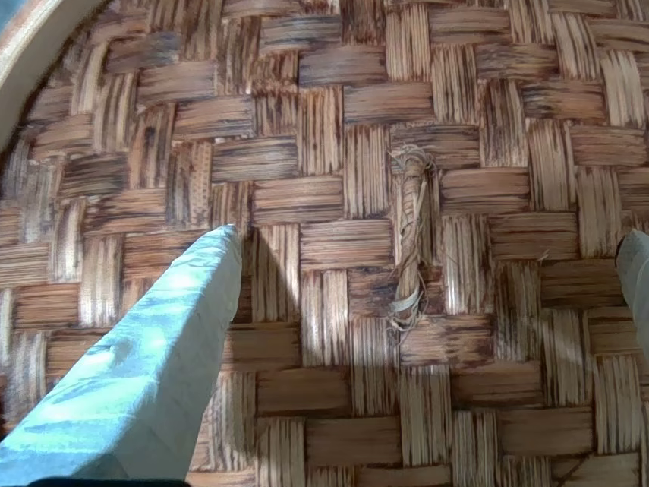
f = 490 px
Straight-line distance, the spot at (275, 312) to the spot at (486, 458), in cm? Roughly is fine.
7
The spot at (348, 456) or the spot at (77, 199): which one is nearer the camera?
spot at (348, 456)
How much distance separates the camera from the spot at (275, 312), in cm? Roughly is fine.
13
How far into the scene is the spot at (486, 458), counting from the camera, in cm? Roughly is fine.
12
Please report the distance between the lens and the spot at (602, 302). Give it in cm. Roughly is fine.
12
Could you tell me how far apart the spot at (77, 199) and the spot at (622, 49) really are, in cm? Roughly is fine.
17
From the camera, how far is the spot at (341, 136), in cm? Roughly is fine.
14
